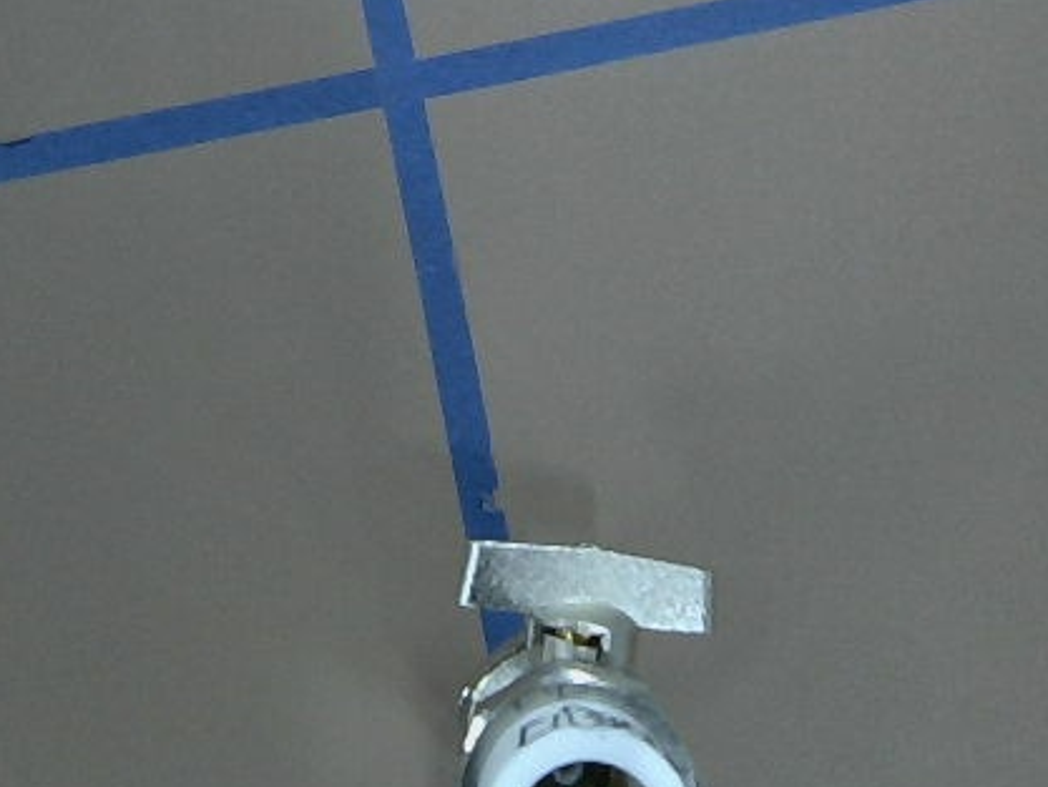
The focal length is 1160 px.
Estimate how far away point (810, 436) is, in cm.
27.2
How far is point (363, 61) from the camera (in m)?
0.281
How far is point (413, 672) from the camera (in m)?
0.267
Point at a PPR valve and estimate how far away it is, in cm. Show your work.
Pixel: (579, 770)
Edges: (466, 726), (677, 736)
Span in pixels = √((677 - 466)² + (736 - 726)²) = 211 px
Real span ≈ 3.5 cm
Depth = focal length × real span / span in pixels = 1160 × 3.5 / 211 = 19.2 cm
